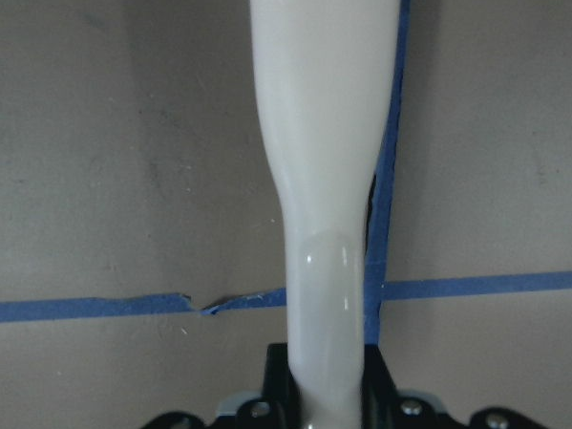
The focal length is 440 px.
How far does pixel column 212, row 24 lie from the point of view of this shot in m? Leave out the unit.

0.156

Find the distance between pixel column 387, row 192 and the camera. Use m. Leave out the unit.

0.186

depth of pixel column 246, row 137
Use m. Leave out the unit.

0.173

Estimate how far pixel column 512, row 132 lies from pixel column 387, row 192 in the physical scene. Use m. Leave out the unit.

0.057

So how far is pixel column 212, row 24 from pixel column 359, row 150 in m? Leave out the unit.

0.078

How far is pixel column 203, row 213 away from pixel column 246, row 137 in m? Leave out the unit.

0.037

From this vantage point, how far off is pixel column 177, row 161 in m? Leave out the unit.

0.174

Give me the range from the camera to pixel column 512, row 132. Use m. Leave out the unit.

0.182

